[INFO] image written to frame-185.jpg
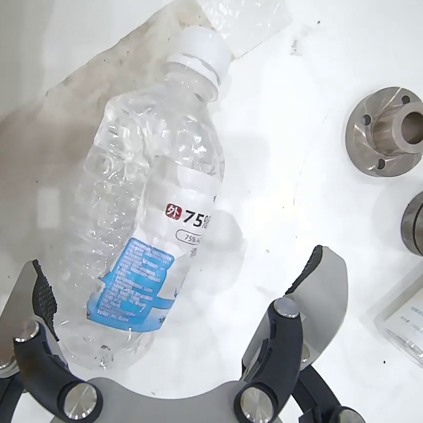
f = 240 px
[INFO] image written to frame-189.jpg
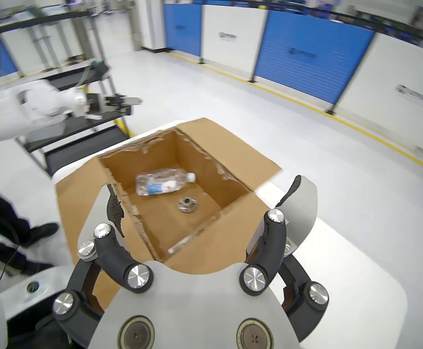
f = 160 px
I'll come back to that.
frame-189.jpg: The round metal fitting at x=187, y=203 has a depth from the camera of forty-seven centimetres.
